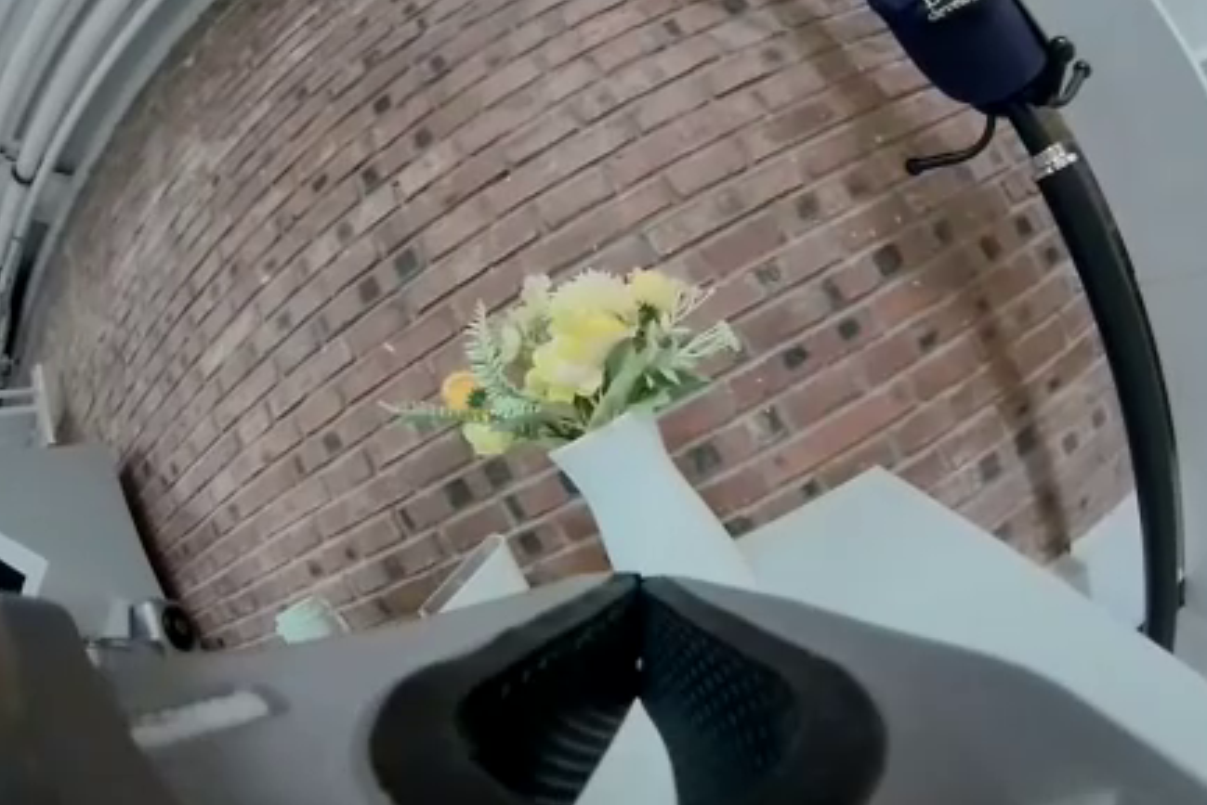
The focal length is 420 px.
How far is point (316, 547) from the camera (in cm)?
66.6
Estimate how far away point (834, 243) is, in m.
0.556
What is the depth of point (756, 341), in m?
0.573
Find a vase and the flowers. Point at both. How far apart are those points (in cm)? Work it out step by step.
Vase: at (650, 497), depth ≈ 27.6 cm
Flowers: at (572, 346), depth ≈ 27.3 cm
Gap across the image ≈ 11.3 cm
Depth gap = 27.6 - 27.3 = 0.3 cm
Distance = √(gap across the image² + depth gap²) = √(11.3² + 0.3²) = 11.3 cm
